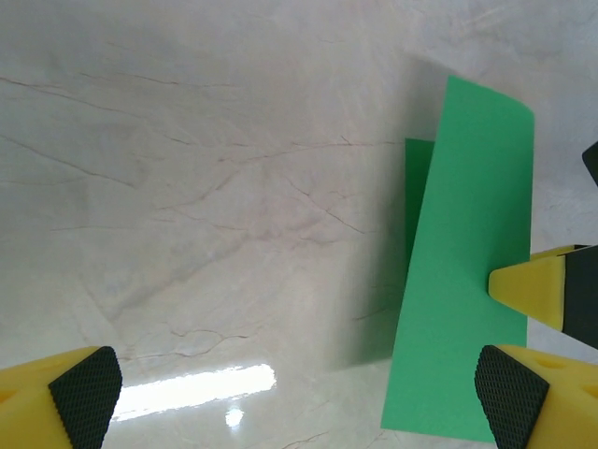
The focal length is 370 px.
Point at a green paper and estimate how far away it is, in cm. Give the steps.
Location: (418, 150)
Endpoints: (405, 249), (420, 140)
Apparent size = sqrt((420 - 405)^2 + (249 - 140)^2) = 110 px
Physical size ≈ 7.1 cm
Distance = focal length * physical size / apparent size = 370 * 7.1 / 110 = 23.9 cm
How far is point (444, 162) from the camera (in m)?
0.21
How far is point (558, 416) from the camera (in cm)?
6.6
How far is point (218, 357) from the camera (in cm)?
16.4
